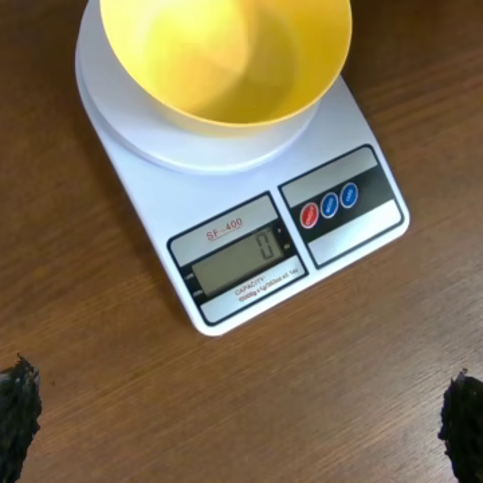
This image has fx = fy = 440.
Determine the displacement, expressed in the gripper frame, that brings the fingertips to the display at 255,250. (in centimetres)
You'd move 0.4 cm to the right, 4.5 cm down and 15.7 cm forward.
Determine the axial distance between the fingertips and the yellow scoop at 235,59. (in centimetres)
Roughly 19.3 cm ahead of the tips.
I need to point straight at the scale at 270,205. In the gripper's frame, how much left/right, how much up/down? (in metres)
In gripper coordinates, pointing the fingers straight at the scale at 270,205 calls for a shift of 0.013 m to the right and 0.022 m down.
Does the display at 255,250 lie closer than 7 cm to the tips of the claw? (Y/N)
N
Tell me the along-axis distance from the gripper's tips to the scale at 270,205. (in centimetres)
Approx. 17.1 cm.
